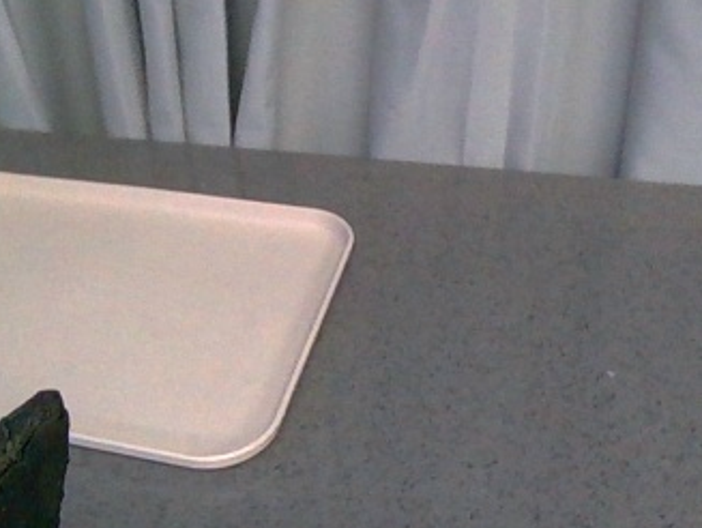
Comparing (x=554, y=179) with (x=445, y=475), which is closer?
(x=445, y=475)

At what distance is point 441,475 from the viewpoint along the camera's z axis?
0.409m

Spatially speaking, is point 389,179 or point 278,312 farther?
point 389,179

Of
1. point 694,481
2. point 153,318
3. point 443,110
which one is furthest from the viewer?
point 443,110

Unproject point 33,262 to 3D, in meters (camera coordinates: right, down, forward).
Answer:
(-0.209, -0.001, 0.564)

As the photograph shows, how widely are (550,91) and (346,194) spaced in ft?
0.547

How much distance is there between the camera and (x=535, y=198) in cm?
62.9

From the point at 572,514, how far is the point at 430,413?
87mm

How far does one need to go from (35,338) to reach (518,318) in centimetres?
28.2

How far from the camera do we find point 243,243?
22.81 inches

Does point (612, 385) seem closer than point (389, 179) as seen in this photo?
Yes

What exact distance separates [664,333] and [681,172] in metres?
0.172

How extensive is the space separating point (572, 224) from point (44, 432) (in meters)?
0.542

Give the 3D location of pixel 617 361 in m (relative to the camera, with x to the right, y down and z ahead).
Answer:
(0.147, 0.054, 0.474)

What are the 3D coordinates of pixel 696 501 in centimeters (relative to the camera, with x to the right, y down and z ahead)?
(15.9, 10.9, 39.4)

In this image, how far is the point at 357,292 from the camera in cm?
53.1

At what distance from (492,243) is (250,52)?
0.762 ft

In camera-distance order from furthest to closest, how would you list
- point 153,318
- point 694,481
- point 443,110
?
point 443,110 > point 153,318 > point 694,481

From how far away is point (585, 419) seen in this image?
43.8 cm

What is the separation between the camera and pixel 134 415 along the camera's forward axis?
0.442m

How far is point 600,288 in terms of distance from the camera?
532mm

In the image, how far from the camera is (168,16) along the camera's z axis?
63.0cm

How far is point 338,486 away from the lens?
40.4 cm
